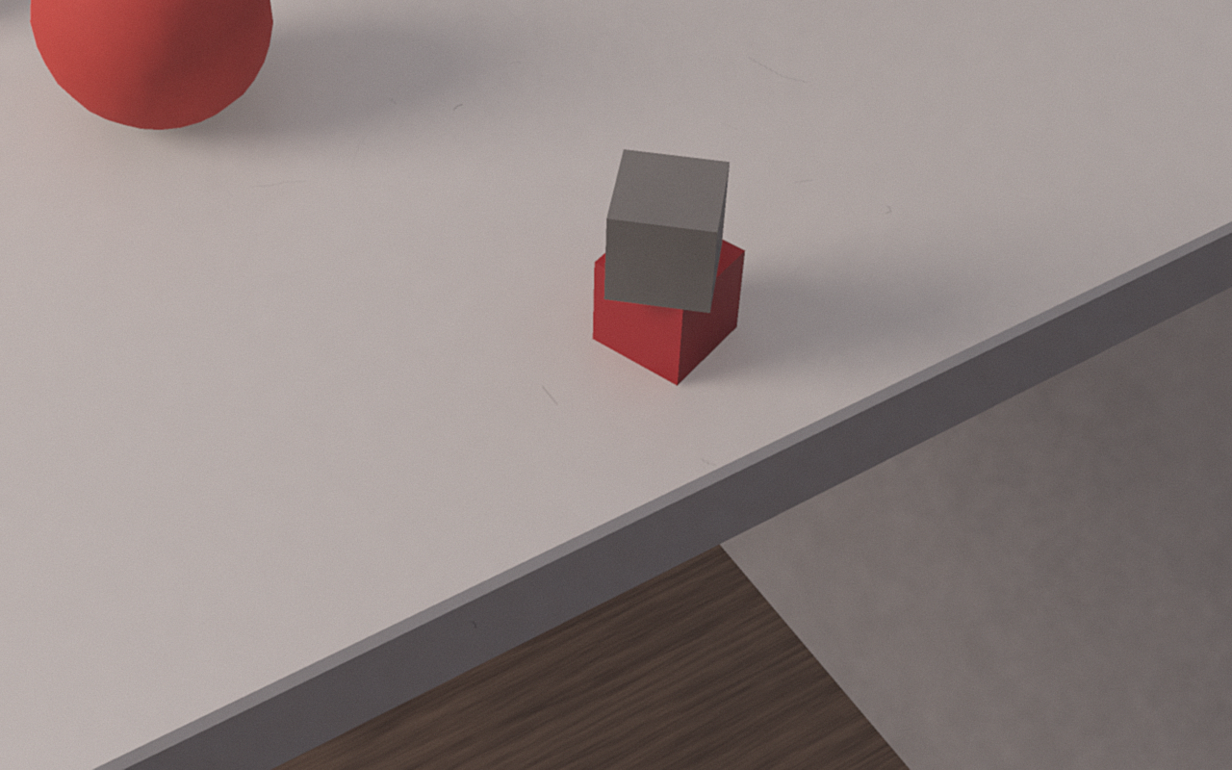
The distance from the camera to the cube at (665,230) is 38.7 centimeters.
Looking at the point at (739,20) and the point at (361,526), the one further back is the point at (739,20).
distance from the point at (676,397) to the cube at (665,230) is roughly 5.1 centimeters
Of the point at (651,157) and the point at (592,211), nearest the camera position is the point at (651,157).
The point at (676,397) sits 42.1 centimeters from the camera.
